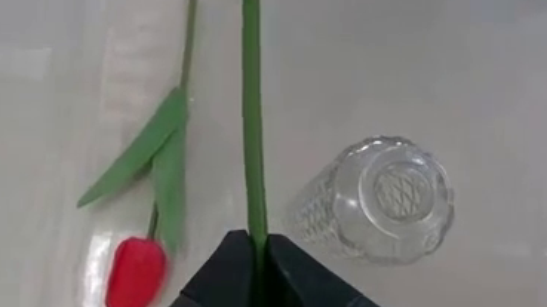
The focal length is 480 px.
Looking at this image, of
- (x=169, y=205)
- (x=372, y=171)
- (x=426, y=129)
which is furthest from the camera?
(x=426, y=129)

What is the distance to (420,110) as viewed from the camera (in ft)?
1.133

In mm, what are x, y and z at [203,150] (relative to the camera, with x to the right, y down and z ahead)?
(-47, -2, 316)

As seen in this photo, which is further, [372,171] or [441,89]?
[441,89]

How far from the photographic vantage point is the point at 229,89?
0.329m

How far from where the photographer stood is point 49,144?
302 mm

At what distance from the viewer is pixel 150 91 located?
12.64 inches

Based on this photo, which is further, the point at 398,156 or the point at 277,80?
the point at 277,80

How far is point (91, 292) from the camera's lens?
0.929 feet

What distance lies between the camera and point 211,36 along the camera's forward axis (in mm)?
337

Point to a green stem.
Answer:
(251, 97)

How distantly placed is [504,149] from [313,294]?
31.1 centimetres

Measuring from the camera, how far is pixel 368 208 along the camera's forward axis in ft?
0.638

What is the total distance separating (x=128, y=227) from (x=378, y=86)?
7.66 inches

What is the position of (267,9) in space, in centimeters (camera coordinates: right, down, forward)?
(-0.5, -10.2, 34.8)

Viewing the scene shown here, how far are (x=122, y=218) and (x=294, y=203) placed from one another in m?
0.112

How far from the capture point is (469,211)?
332 mm

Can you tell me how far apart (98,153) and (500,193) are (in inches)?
10.56
